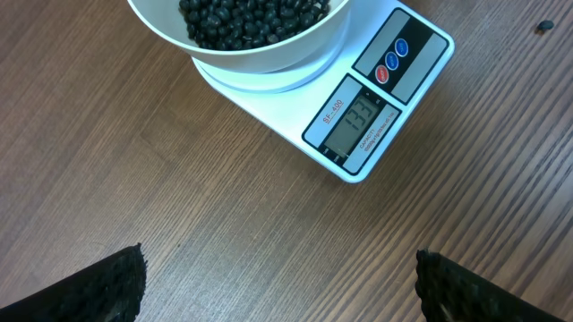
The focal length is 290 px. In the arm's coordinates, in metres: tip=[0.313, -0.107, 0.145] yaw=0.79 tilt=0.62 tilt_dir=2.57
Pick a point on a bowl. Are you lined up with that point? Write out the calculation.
Bowl: at (263, 59)
Spot straight below the gripper: (312, 228)
Error right in the picture ≈ -0.024 m
Error up in the picture ≈ 0.108 m
Picture right, in the arm's axes = (cos(yaw), sin(yaw)) = (cos(0.79), sin(0.79)) = (0.704, 0.710)
Picture up, in the arm's axes = (-sin(yaw), cos(yaw)) = (-0.710, 0.704)
Move = error right × picture right + error up × picture up = -0.024 × (0.704, 0.710) + 0.108 × (-0.710, 0.704) = (-0.094, 0.059) m
Target = tip + move = (0.313, -0.107) + (-0.094, 0.059) = (0.219, -0.048) m
Distance to move = √((-0.094)² + 0.059²) = 0.111 m
Lined up (within 0.02 m)? 0.111 ≥ 0.02, so no
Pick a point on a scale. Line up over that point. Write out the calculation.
Scale: at (337, 102)
Spot straight below the gripper: (312, 228)
Error right in the picture ≈ 0.021 m
Error up in the picture ≈ 0.104 m
Picture right, in the arm's axes = (cos(yaw), sin(yaw)) = (cos(0.79), sin(0.79)) = (0.704, 0.710)
Picture up, in the arm's axes = (-sin(yaw), cos(yaw)) = (-0.710, 0.704)
Move = error right × picture right + error up × picture up = 0.021 × (0.704, 0.710) + 0.104 × (-0.710, 0.704) = (-0.059, 0.088) m
Target = tip + move = (0.313, -0.107) + (-0.059, 0.088) = (0.254, -0.019) m
Distance to move = √((-0.059)² + 0.088²) = 0.106 m
Already lined up (within 0.02 m)? 0.106 ≥ 0.02, so no
